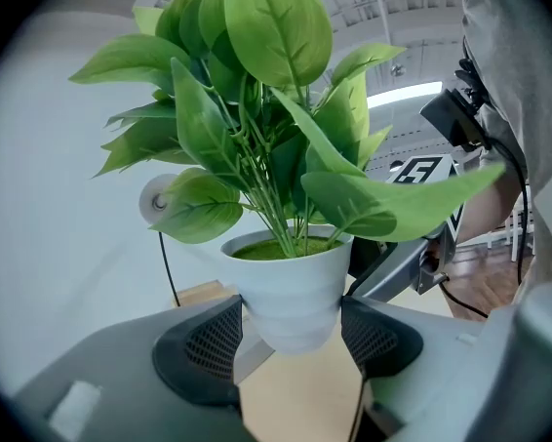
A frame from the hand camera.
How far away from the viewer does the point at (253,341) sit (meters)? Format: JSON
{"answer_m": 0.256}
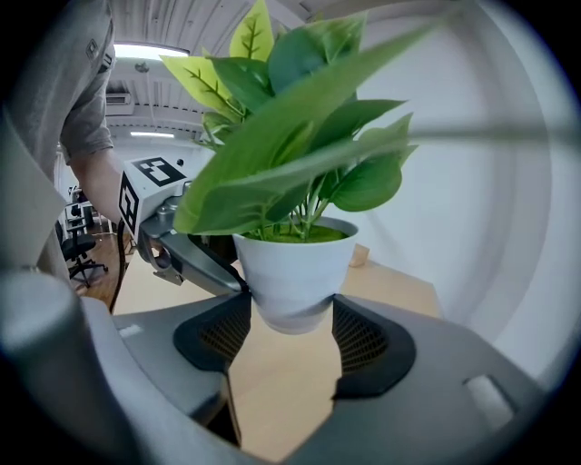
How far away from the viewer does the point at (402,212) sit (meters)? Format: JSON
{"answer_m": 0.538}
